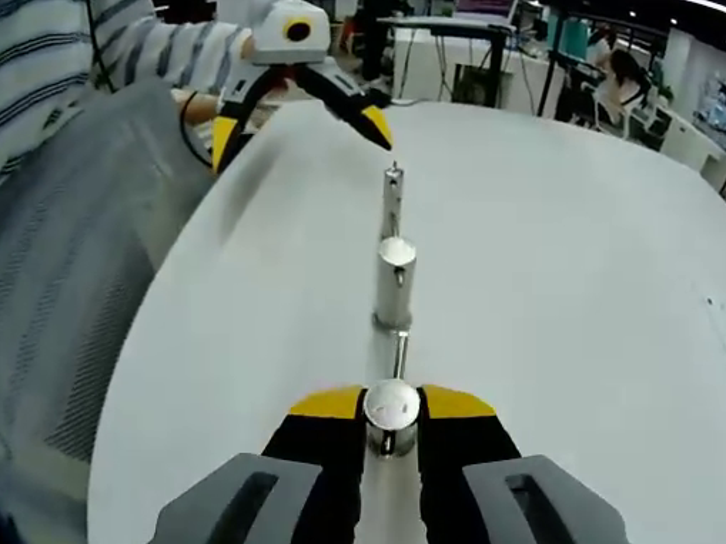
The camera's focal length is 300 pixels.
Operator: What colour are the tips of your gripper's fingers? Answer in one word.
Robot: Yellow
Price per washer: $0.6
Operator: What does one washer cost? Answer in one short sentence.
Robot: One washer costs $0.6.
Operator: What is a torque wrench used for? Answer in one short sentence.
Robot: A torque wrench is used to tighten a bolt or nut to a set torque.
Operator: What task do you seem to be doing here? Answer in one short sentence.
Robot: I seem to be handling shiny metal cylindrical parts lined up on a table.
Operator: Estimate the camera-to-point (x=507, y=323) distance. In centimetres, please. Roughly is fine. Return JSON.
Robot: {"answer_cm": 19}
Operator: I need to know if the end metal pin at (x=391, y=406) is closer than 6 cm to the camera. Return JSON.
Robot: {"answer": false}
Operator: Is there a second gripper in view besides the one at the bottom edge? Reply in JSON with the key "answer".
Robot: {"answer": "yes"}
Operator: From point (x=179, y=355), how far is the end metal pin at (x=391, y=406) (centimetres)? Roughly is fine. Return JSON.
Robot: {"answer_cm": 16}
